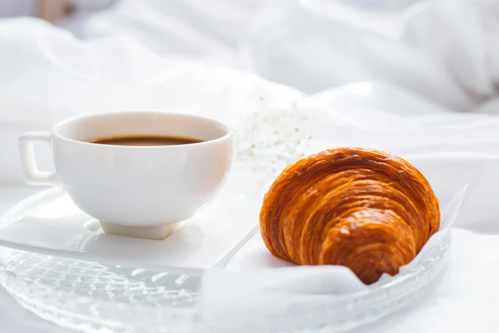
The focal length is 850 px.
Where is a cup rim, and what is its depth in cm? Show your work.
Pixel: (141, 111)
Endpoints: (51, 129), (232, 129)
Size in the image = 232 - 51 = 181 px
True size: about 10.1 cm
Depth = focal length * true size / size in the image = 850 * 10.1 / 181 = 47.4 cm
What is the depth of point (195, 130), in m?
0.504
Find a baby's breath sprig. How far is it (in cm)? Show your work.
Pixel: (271, 140)
Endpoints: (236, 159), (306, 120)
Size in the image = sqrt((306 - 236)^2 + (159 - 120)^2) = 80 px
True size: about 5.7 cm
Depth = focal length * true size / size in the image = 850 * 5.7 / 80 = 60.6 cm
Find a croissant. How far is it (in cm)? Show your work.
Pixel: (349, 212)
Endpoints: (260, 213), (438, 212)
Size in the image = sqrt((438 - 260)^2 + (213 - 212)^2) = 178 px
True size: about 8.8 cm
Depth = focal length * true size / size in the image = 850 * 8.8 / 178 = 42.0 cm
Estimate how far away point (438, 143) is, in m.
0.642
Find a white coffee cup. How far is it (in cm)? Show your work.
Pixel: (136, 170)
Endpoints: (23, 164), (227, 170)
Size in the image = sqrt((227 - 23)^2 + (170 - 164)^2) = 204 px
True size: about 10.8 cm
Depth = focal length * true size / size in the image = 850 * 10.8 / 204 = 45.0 cm
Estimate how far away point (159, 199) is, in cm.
44.1
